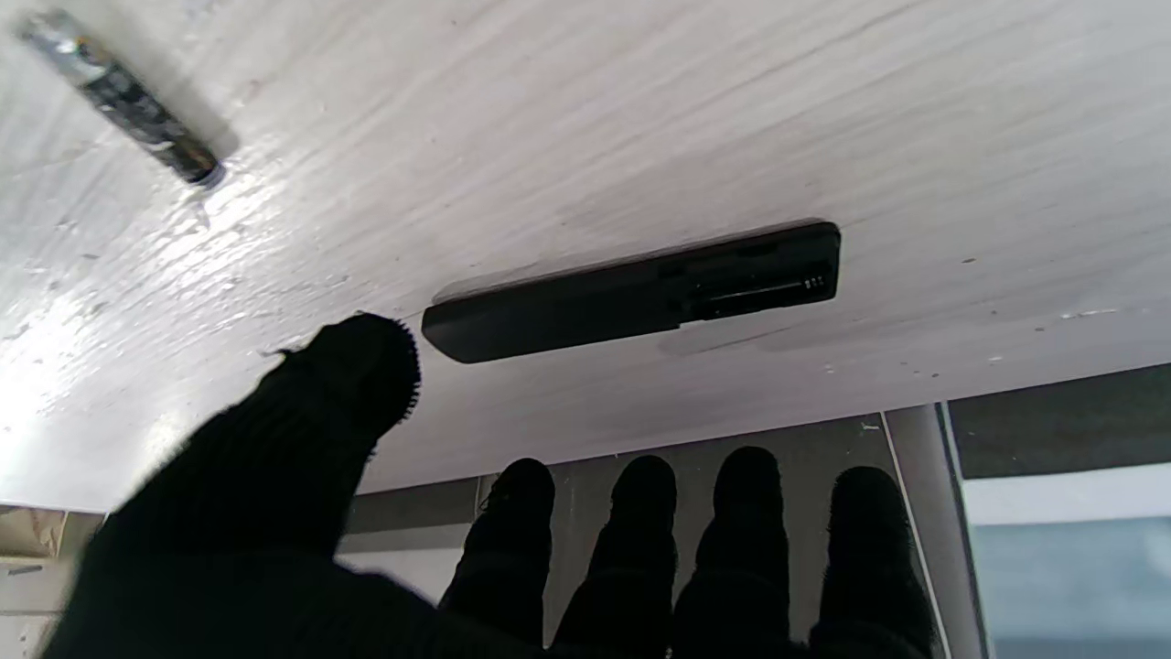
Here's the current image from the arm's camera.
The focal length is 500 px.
how long the remote at (631, 295) in real life
1: 274 millimetres
2: 513 millimetres
3: 146 millimetres
4: 963 millimetres
Answer:
3
How far is the remote at (631, 295) from me, looking through this camera?
1: 87 millimetres
2: 169 millimetres
Answer:
2
